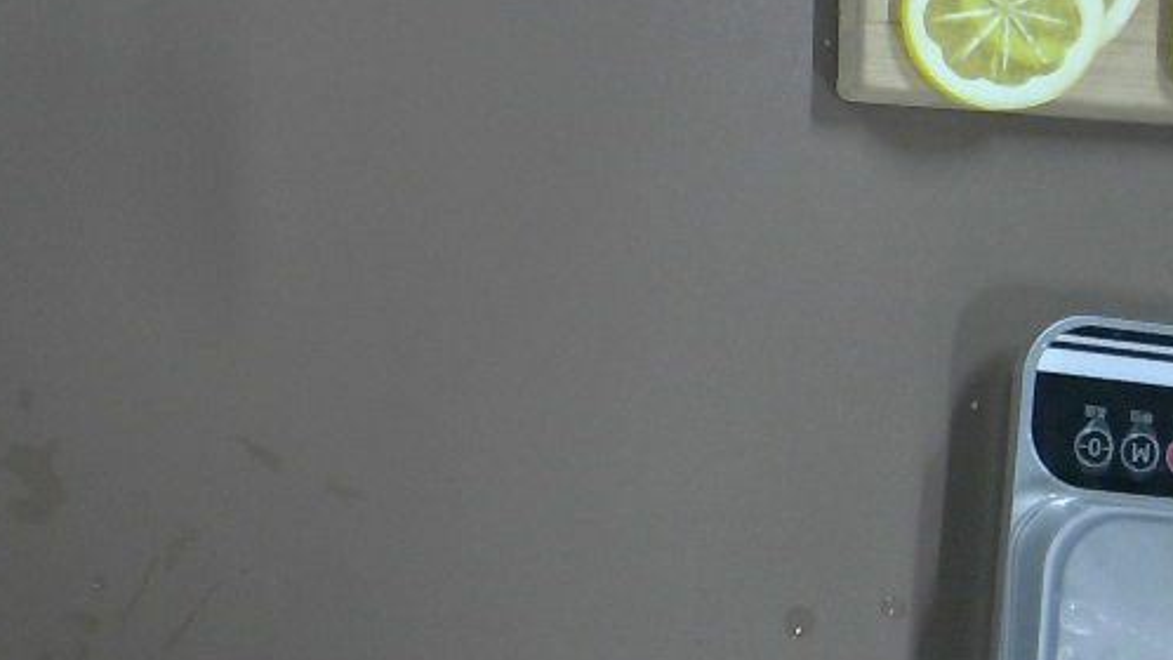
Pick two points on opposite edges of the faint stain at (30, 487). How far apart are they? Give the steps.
Real span ≈ 2.2 cm
Edge pixels: (24, 444), (36, 521)
Apparent span = √((36 - 24)² + (521 - 444)²) = 78 px
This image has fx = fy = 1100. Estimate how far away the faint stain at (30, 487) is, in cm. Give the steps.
Distance from the camera = focal length · real span / apparent span = 1100 · 2.2 / 78 = 31.0 cm
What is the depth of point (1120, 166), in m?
0.35
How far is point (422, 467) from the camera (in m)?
0.33
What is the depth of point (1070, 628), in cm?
30.1
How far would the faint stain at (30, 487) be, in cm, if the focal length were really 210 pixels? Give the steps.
Distance from the camera = focal length · real span / apparent span = 210 · 2.2 / 78 = 5.9 cm
